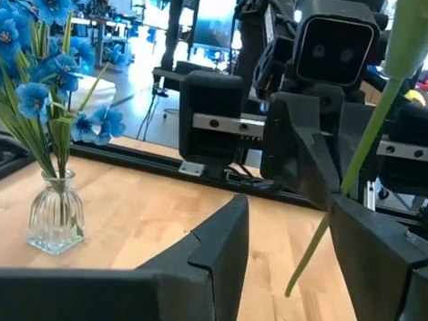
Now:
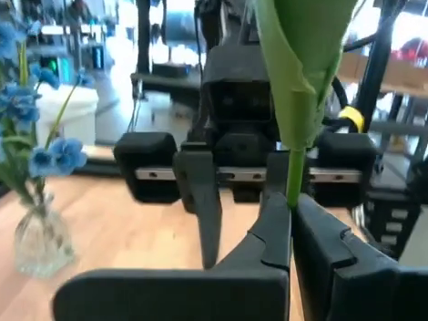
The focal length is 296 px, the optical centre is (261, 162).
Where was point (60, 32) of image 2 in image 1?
[87, 23]
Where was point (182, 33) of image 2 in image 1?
[209, 36]
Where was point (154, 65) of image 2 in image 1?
[179, 62]
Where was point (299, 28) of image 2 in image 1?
moved
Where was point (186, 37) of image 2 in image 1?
[211, 41]
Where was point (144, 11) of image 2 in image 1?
[176, 10]
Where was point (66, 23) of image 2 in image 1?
[93, 16]
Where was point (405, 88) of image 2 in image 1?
hidden
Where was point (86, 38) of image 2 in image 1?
[109, 33]
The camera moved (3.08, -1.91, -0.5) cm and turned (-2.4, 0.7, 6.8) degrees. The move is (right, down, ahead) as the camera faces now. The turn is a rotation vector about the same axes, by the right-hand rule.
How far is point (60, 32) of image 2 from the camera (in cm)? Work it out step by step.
In image 1: (87, 23)
Lens distortion: small
Without the rotation = (87, 23) rotated by (2.4, -0.7, -6.8) degrees = (62, 29)
Disparity in y = 29 - 32 = -3 px, too small to triangulate
Estimated depth: about 458.7 cm
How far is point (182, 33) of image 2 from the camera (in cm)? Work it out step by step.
In image 1: (209, 36)
Lens distortion: small
Without the rotation = (209, 36) rotated by (2.4, -0.7, -6.8) degrees = (189, 28)
Disparity in x = 189 - 182 = 7 px, too small to triangulate
Estimated depth: about 116.0 cm
